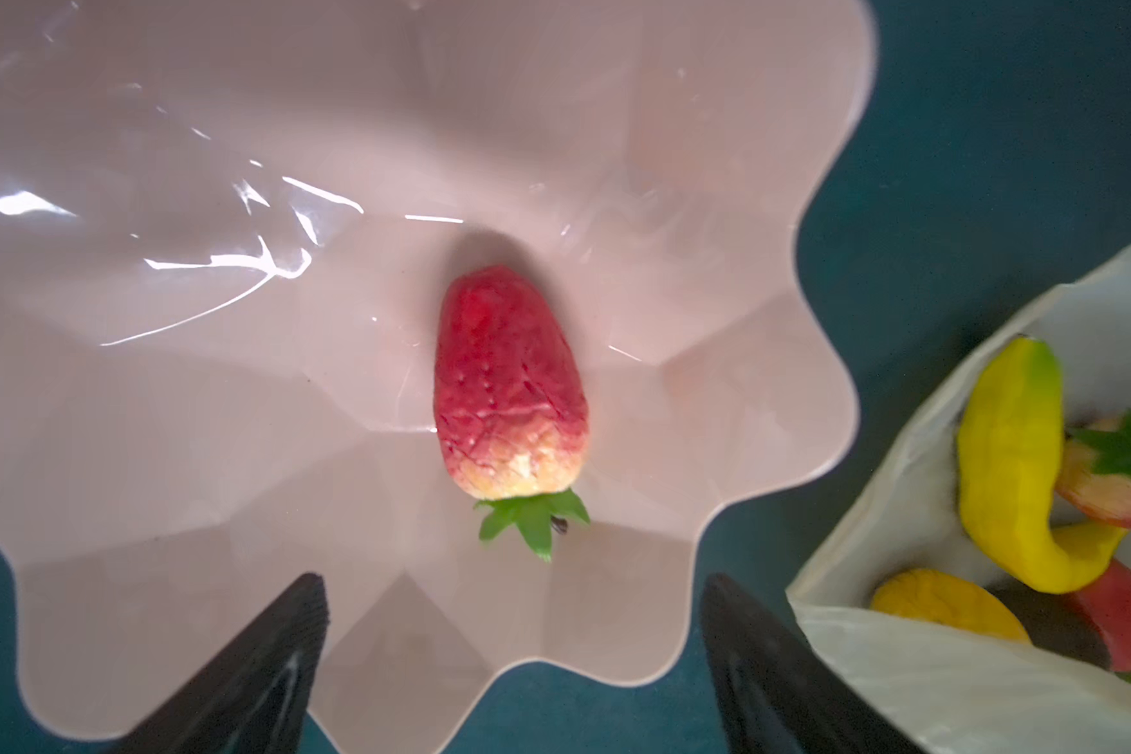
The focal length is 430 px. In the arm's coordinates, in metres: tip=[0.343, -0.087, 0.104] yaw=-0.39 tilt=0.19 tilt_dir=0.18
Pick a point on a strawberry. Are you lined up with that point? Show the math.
Strawberry: at (509, 386)
Spot straight below the gripper: (491, 483)
Gap right in the picture ≈ 0.007 m
Gap up in the picture ≈ 0.029 m
Picture right, in the arm's axes = (cos(yaw), sin(yaw)) = (cos(-0.39), sin(-0.39)) = (0.925, -0.380)
Picture up, in the arm's axes = (-sin(yaw), cos(yaw)) = (0.380, 0.925)
Move = gap right · picture right + gap up · picture up = 0.007 · (0.925, -0.380) + 0.029 · (0.380, 0.925) = (0.017, 0.024) m
New position = tip + move = (0.343, -0.087) + (0.017, 0.024) = (0.360, -0.063) m
Distance to move = √(0.017² + 0.024²) = 0.029 m
Lined up (within 0.02 m)? 0.029 ≥ 0.02, so no
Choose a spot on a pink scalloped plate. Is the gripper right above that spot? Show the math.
Pink scalloped plate: at (168, 420)
Spot straight below the gripper: (491, 483)
Gap right in the picture ≈ -0.101 m
Gap up in the picture ≈ 0.017 m
Picture right, in the arm's axes = (cos(yaw), sin(yaw)) = (cos(-0.39), sin(-0.39)) = (0.925, -0.380)
Picture up, in the arm's axes = (-sin(yaw), cos(yaw)) = (0.380, 0.925)
Move = gap right · picture right + gap up · picture up = -0.101 · (0.925, -0.380) + 0.017 · (0.380, 0.925) = (-0.087, 0.054) m
New position = tip + move = (0.343, -0.087) + (-0.087, 0.054) = (0.256, -0.033) m
Distance to move = √((-0.087)² + 0.054²) = 0.102 m
Lined up (within 0.02 m)? 0.102 ≥ 0.02, so no
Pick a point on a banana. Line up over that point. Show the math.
Banana: at (1011, 466)
Spot straight below the gripper: (491, 483)
Gap right in the picture ≈ 0.250 m
Gap up in the picture ≈ -0.036 m, after correcting for the viewing angle (in raw pixels, the point is above the landing spot)
Picture right, in the arm's axes = (cos(yaw), sin(yaw)) = (cos(-0.39), sin(-0.39)) = (0.925, -0.380)
Picture up, in the arm's axes = (-sin(yaw), cos(yaw)) = (0.380, 0.925)
Move = gap right · picture right + gap up · picture up = 0.250 · (0.925, -0.380) + (-0.036) · (0.380, 0.925) = (0.218, -0.128) m
New position = tip + move = (0.343, -0.087) + (0.218, -0.128) = (0.561, -0.215) m
Distance to move = √(0.218² + (-0.128)²) = 0.253 m
Already lined up (within 0.02 m)? 0.253 ≥ 0.02, so no
